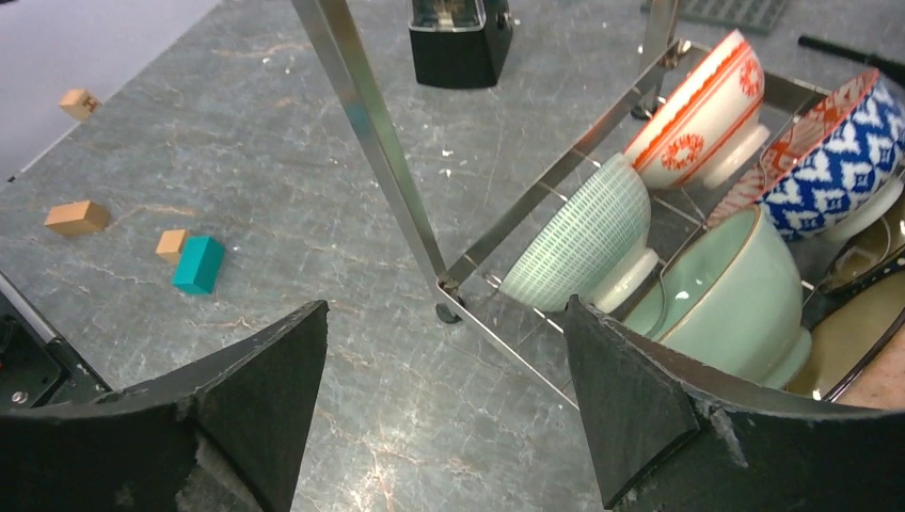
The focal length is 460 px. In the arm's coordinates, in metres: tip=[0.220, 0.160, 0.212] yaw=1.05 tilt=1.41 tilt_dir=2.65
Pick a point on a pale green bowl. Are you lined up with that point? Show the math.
Pale green bowl: pixel (730, 322)
Where the gripper would land if lowered vertically: (506, 423)
Offset right in the picture: about 0.111 m
Offset up in the picture: about 0.014 m
Picture right, in the arm's axes = (cos(yaw), sin(yaw)) = (cos(1.05), sin(1.05)) = (0.498, 0.867)
Picture up, in the arm's axes = (-sin(yaw), cos(yaw)) = (-0.867, 0.498)
Move = offset right * picture right + offset up * picture up = 0.111 * (0.498, 0.867) + 0.014 * (-0.867, 0.498) = (0.043, 0.103) m
Goal = tip + move = (0.220, 0.160) + (0.043, 0.103) = (0.263, 0.263) m
Distance to move = sqrt(0.043^2 + 0.103^2) = 0.112 m
Lined up (within 0.02 m)? 0.112 >= 0.02, so no
